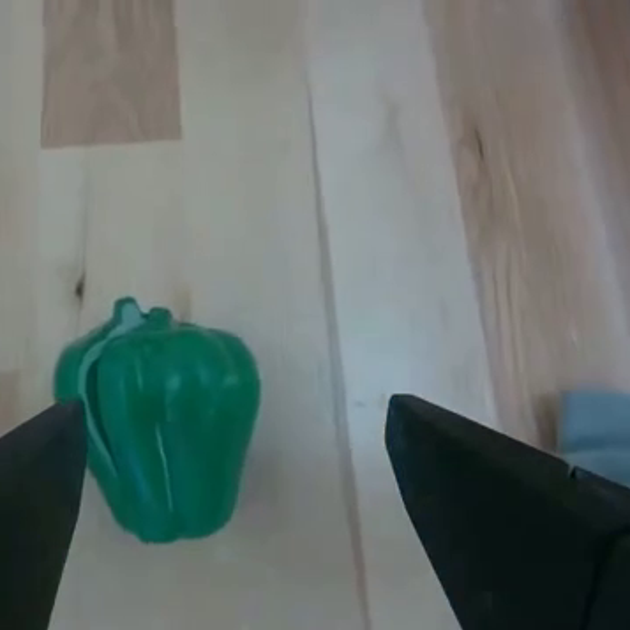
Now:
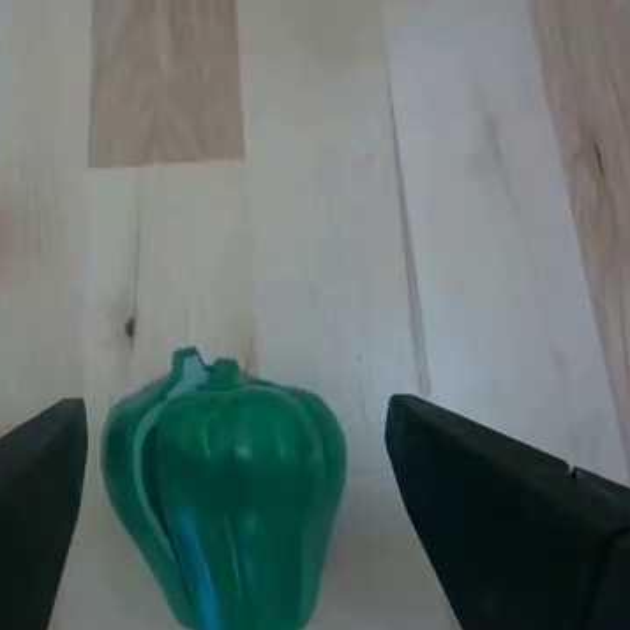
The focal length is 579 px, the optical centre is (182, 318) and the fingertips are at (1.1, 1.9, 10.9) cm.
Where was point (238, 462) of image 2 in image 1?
[167, 389]
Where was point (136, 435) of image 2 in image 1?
[81, 367]
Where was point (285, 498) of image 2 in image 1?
[207, 417]
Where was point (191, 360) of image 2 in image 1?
[129, 307]
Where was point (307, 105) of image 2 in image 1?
[238, 93]
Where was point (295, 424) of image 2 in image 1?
[216, 357]
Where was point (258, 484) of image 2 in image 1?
[184, 406]
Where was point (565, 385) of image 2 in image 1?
[447, 335]
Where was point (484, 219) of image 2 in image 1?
[384, 194]
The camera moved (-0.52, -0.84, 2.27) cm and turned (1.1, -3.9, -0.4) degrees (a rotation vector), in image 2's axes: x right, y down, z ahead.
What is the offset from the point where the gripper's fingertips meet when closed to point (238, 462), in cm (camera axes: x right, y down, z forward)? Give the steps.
In image 1: (167, 389)
Lens distortion: small
With the camera's turn undone = (167, 389) rotated by (-1.1, 3.9, 0.4) degrees = (206, 400)
Disparity in y = 400 − 462 = -62 px
Pixels from centre = 400 − 318 = 82 px
Depth = (focal length × move down − pixels from centre × move ahead) ÷ disparity = (579 × (-0.84) − 82 × 2.27) ÷ (-62) = (-486.36 − 186.14) ÷ (-62) = -672.5 ÷ (-62) = 10.8 cm
Right of the camera = (x − centre x) × depth ÷ focal length = (238 − 182) × 10.8 ÷ 579 = 1.0 cm
Down from the camera = (y − centre y) × depth ÷ focal length = (462 − 318) × 10.8 ÷ 579 = 2.7 cm
From the fingertips = (right, down, depth) − fingertips = (1.0, 2.7, 10.8) − (1.1, 1.9, 10.9) = (-0.1, 0.8, -0.1) cm
Between the fingers? yes
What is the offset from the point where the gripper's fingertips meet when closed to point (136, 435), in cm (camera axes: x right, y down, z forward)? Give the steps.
In image 1: (81, 367)
Lens distortion: small
With the camera's turn undone = (81, 367) rotated by (-1.1, 3.9, 0.4) degrees = (121, 377)
Disparity in y = 377 − 435 = -58 px
Pixels from centre = 377 − 318 = 59 px
Depth = (focal length × move down − pixels from centre × move ahead) ÷ disparity = (579 × (-0.84) − 59 × 2.27) ÷ (-58) = (-486.36 − 133.93) ÷ (-58) = -620.29 ÷ (-58) = 10.7 cm
Right of the camera = (x − centre x) × depth ÷ focal length = (136 − 182) × 10.7 ÷ 579 = -0.9 cm
Down from the camera = (y − centre y) × depth ÷ focal length = (435 − 318) × 10.7 ÷ 579 = 2.2 cm
From the fingertips = (right, down, depth) − fingertips = (-0.9, 2.2, 10.7) − (1.1, 1.9, 10.9) = (-2.0, 0.3, -0.2) cm
Between the fingers? yes
